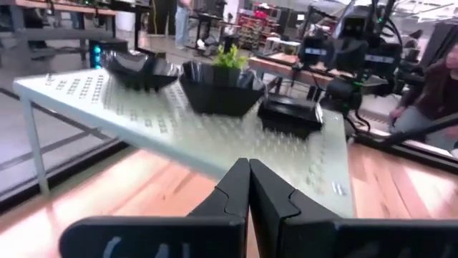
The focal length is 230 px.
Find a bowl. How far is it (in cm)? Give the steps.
Location: (223, 89)
Endpoints: (181, 85), (259, 97)
Size in pixels = sqrt((259 - 181)^2 + (97 - 85)^2) = 79 px
Actual size: about 8.3 cm
Distance from the camera = focal length * actual size / size in pixels = 230 * 8.3 / 79 = 24.2 cm
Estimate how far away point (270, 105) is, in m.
0.267
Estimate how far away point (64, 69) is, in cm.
320.6
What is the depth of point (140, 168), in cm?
39.2
